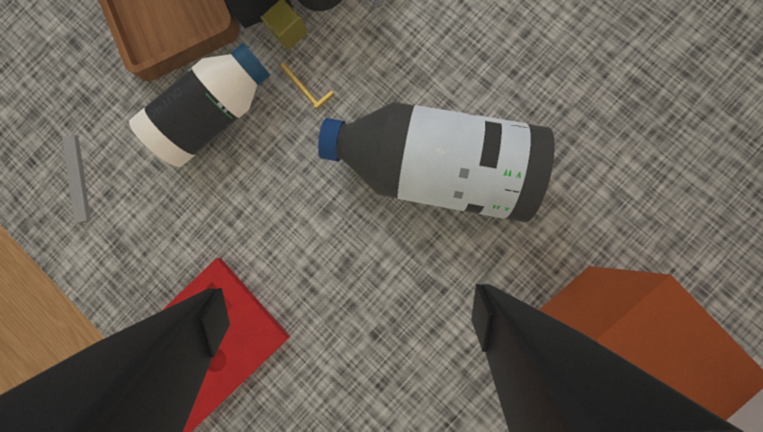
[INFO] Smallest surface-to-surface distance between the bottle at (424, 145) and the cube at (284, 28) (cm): 8.5 cm
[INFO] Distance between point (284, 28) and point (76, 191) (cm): 22.5 cm
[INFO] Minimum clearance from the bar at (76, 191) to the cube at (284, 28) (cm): 19.2 cm
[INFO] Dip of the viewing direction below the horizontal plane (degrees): 84 deg
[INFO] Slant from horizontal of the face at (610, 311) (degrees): 90 deg
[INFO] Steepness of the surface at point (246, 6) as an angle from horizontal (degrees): 90 deg
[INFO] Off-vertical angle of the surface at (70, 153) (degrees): 90 deg
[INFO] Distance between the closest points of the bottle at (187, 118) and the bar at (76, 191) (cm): 7.5 cm
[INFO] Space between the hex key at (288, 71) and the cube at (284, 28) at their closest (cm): 1.1 cm
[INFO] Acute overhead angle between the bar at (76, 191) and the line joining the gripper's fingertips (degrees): 78 deg
